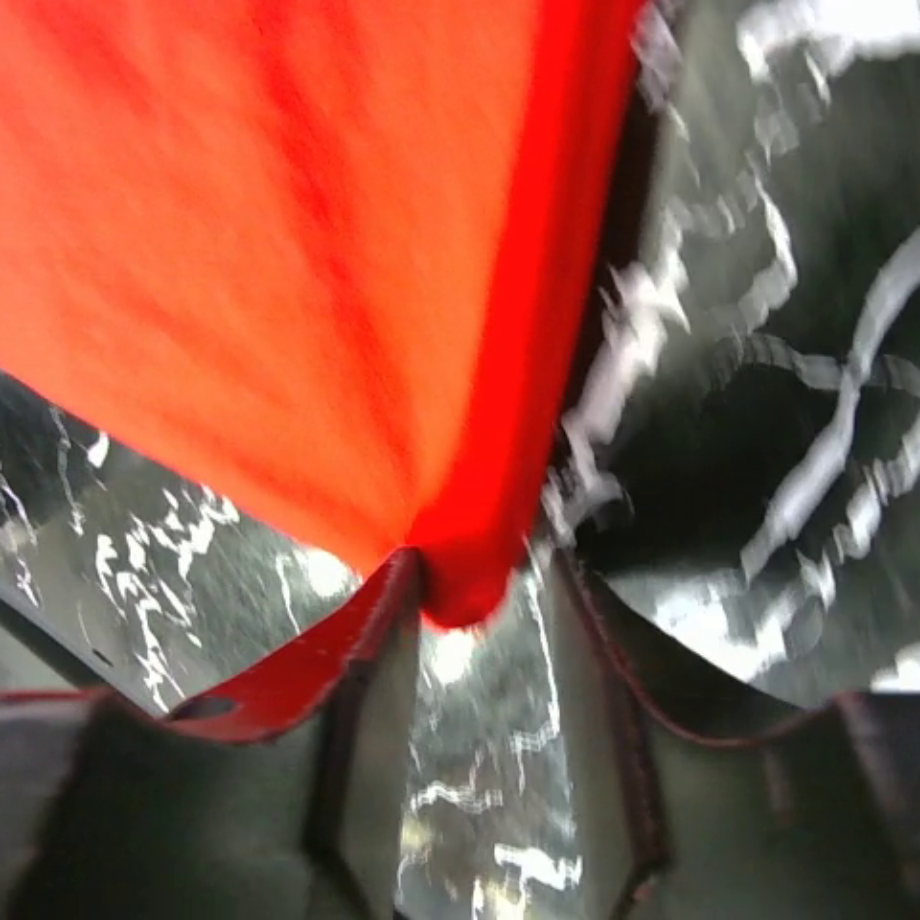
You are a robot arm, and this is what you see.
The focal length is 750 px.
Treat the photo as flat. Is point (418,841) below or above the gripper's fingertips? In the photo, point (418,841) is below the gripper's fingertips.
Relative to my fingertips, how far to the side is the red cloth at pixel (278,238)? 3.8cm to the left, approximately.
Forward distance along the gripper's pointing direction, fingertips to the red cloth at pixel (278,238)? 4.2cm more.
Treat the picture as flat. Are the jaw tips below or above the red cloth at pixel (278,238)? In the picture, the jaw tips are below the red cloth at pixel (278,238).
